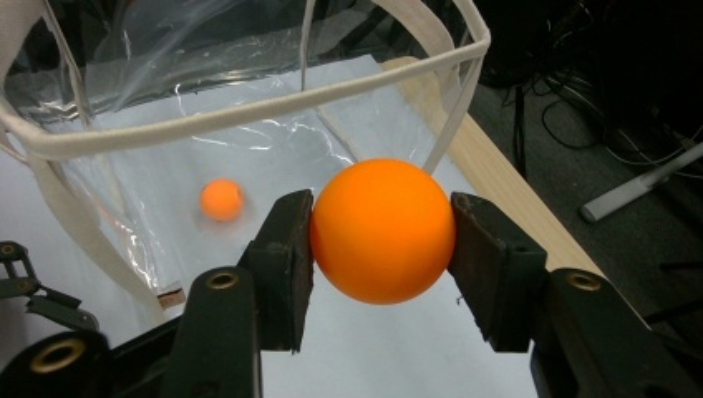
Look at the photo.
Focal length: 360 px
1. What depth would a depth sensor at the camera report for point (261, 173)? I need it in cm.
38.2 cm
2. If I'm looking through this camera, how far away is point (675, 140)? I need it in cm.
156.2 cm
3. Please report the distance between the lens and point (410, 357). I need it in cm.
31.8 cm
4. Tell me the distance between the camera and point (232, 237). I need it in cm.
34.1 cm
